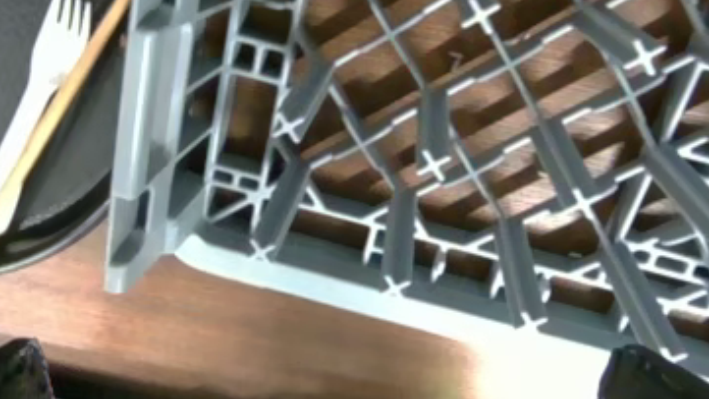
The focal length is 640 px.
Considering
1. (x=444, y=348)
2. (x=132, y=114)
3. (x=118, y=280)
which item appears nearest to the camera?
(x=132, y=114)

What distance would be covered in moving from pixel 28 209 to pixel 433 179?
23.0 centimetres

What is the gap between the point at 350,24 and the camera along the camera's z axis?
296mm

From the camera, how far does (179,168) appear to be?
31.5 centimetres

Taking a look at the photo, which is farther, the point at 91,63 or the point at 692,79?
the point at 91,63

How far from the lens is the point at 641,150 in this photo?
302mm

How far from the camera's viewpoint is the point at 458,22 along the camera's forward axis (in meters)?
0.291

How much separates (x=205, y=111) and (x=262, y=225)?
0.279ft

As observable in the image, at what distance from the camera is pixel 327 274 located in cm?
32.4

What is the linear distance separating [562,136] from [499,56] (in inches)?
1.79

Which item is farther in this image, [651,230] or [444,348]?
[444,348]

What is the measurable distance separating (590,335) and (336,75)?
0.182 meters

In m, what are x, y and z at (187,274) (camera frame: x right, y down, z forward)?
(-0.097, 0.043, 0.371)

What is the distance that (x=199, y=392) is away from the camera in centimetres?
41.1

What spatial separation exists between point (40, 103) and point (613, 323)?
31.7cm

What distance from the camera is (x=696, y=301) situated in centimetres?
32.4

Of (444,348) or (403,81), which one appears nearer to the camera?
(403,81)

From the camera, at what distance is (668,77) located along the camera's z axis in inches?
11.29

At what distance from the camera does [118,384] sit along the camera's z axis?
1.366 feet

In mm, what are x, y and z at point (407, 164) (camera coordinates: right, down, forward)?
(27, -18, 325)

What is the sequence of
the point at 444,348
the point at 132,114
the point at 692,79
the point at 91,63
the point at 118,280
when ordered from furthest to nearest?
the point at 444,348
the point at 91,63
the point at 692,79
the point at 118,280
the point at 132,114

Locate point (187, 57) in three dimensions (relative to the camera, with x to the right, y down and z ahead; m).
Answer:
(-0.066, -0.056, 0.246)

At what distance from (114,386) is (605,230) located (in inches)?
12.34
